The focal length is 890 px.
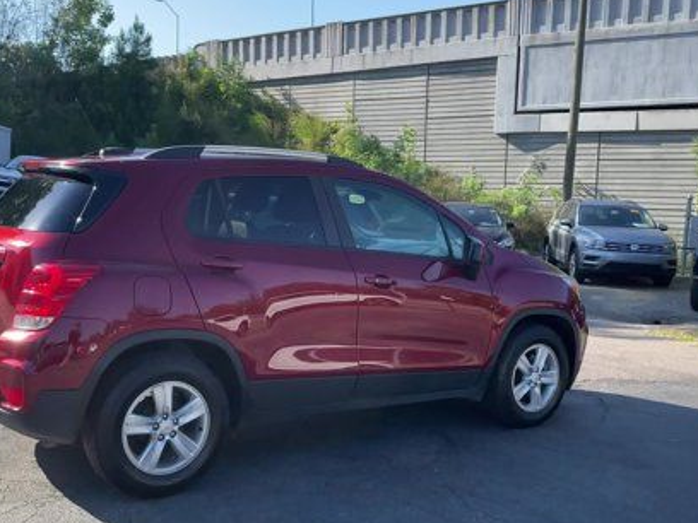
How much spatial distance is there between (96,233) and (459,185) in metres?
23.8

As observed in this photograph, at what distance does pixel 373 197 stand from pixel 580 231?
462 inches

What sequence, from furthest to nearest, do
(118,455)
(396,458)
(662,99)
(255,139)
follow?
(255,139), (662,99), (396,458), (118,455)

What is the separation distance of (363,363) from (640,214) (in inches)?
526

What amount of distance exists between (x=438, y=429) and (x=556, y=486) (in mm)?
1145

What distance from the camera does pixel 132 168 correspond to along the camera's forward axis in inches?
186

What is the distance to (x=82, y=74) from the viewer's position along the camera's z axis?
32.1m

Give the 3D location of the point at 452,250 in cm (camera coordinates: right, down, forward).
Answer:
(68, -7, 589)

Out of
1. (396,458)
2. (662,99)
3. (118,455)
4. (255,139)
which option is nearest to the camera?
(118,455)

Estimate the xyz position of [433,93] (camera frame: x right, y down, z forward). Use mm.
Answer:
(2711, -5406, 29307)

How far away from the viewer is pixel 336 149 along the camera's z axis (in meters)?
29.4

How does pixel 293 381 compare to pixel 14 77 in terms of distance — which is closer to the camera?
pixel 293 381

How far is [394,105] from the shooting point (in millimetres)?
30324

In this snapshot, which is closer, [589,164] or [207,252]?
[207,252]

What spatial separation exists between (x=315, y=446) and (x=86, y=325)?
1911mm

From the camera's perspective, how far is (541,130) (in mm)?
26757

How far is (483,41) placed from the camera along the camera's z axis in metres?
27.7

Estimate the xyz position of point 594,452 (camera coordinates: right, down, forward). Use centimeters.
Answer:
(162, 126, 591)

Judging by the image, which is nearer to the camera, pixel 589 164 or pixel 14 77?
pixel 589 164

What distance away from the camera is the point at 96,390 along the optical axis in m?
4.45

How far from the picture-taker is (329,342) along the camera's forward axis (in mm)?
5163

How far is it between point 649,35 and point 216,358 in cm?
2238

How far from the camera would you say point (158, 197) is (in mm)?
4693
